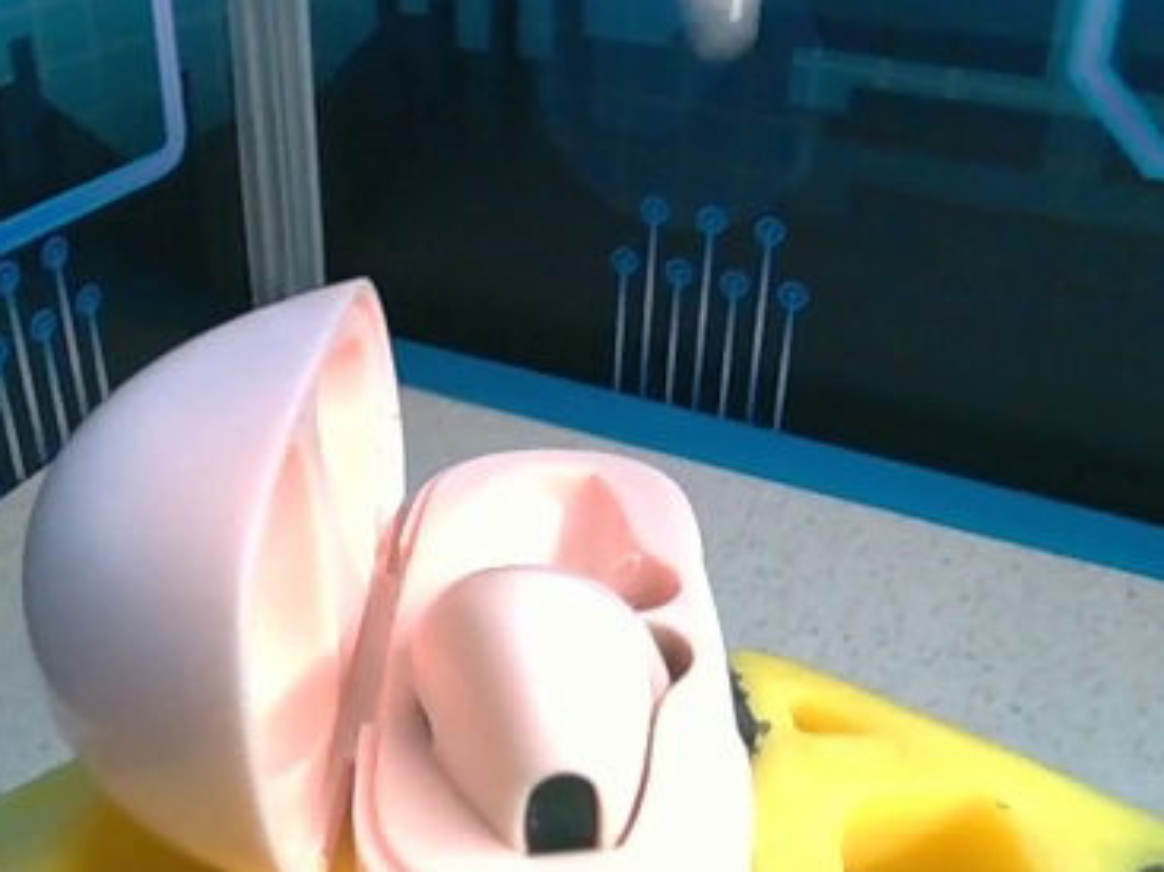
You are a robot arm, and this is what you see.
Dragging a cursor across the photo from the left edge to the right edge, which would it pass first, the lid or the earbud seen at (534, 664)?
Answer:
the lid
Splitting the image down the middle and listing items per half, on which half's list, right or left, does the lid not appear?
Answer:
right
